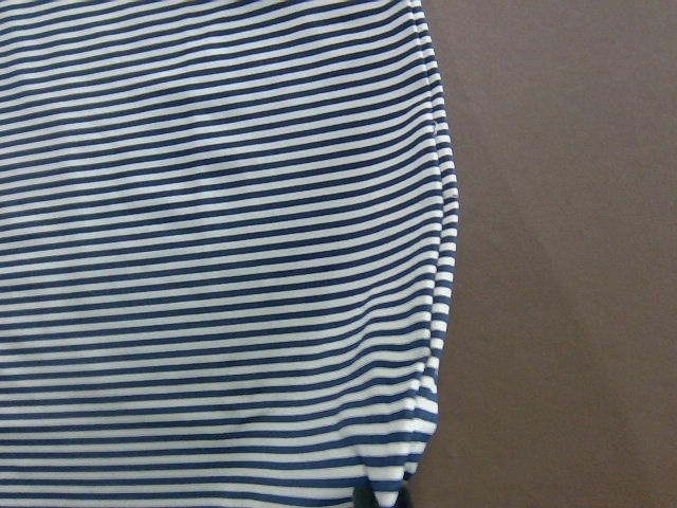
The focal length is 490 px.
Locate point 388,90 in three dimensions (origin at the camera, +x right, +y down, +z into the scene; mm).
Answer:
(22, -74, 224)

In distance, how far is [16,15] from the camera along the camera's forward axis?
0.265 metres

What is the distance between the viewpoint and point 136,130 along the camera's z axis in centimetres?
24.5

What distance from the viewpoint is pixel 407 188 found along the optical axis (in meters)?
0.214

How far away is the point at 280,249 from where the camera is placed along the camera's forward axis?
220mm

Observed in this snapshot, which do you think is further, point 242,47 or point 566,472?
point 242,47

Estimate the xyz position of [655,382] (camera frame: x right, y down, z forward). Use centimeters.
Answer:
(12.5, 5.2, 19.3)

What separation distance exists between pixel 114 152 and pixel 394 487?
0.200 metres

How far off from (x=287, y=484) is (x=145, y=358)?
87 millimetres

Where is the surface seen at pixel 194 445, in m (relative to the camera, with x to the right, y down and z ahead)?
(-0.062, 0.082, 0.208)

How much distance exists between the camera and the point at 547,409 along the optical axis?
0.199 meters

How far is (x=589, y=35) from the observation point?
0.688 feet

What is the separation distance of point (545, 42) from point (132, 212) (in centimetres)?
20.4

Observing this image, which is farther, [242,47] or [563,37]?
[242,47]

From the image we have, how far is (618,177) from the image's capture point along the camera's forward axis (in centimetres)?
20.3

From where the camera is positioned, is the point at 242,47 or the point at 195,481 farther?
the point at 242,47

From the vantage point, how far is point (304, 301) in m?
0.215

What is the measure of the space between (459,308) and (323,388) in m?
0.066

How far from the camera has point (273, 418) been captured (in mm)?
202

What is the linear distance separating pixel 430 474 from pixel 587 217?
0.411ft

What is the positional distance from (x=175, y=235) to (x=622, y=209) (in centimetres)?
19.6
